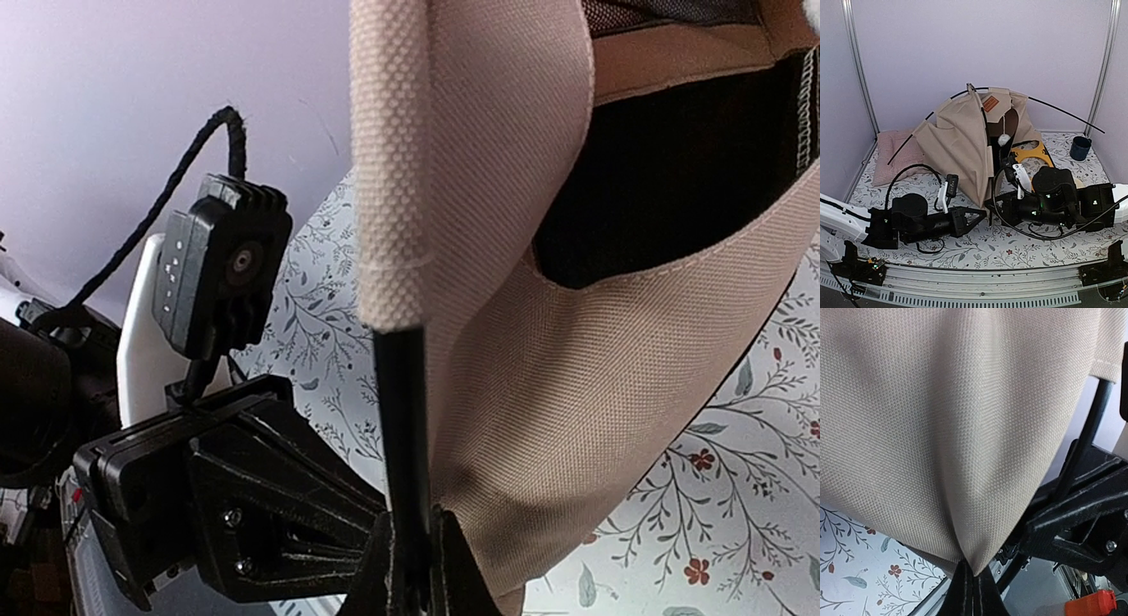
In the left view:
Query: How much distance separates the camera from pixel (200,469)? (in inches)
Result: Roughly 4.5 in from the viewpoint.
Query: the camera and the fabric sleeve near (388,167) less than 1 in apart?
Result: no
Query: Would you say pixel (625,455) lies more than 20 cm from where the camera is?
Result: no
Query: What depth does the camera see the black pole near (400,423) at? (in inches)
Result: Maybe 2.2 in.
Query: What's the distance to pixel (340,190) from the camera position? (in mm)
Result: It's 643 mm away.
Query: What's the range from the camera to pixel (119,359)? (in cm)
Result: The camera is 12.3 cm from pixel (119,359).
